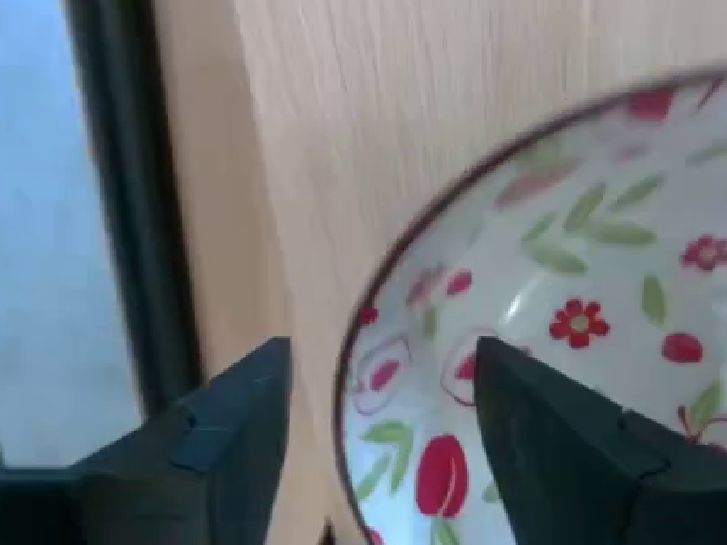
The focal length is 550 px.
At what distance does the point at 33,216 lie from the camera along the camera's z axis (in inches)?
44.67

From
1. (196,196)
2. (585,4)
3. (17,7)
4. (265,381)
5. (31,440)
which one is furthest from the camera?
(31,440)

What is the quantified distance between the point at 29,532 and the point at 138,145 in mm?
174

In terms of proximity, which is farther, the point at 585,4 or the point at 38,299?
the point at 38,299

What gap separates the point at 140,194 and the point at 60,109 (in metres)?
1.039

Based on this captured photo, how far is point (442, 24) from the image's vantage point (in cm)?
15.2

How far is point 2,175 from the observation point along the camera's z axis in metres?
1.120

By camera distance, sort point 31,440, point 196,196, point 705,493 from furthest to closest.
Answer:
1. point 31,440
2. point 196,196
3. point 705,493

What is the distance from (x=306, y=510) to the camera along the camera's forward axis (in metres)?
0.236

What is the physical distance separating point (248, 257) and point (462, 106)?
0.092 meters

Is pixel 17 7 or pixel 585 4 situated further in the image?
pixel 17 7

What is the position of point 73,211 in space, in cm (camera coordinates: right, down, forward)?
(-60.2, -12.7, 110.7)

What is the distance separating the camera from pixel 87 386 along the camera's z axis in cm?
124.7

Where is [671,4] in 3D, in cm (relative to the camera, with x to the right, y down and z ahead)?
(7.8, -6.8, 14.2)

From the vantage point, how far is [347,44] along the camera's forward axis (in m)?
0.159

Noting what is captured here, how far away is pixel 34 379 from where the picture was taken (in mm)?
1284

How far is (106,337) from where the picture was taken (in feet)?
3.903

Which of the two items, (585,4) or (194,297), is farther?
(194,297)

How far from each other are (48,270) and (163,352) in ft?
3.733

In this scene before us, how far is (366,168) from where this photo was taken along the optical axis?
0.170m

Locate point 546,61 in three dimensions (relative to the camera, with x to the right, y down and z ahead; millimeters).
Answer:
(50, -57, 151)

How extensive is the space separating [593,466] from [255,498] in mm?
44
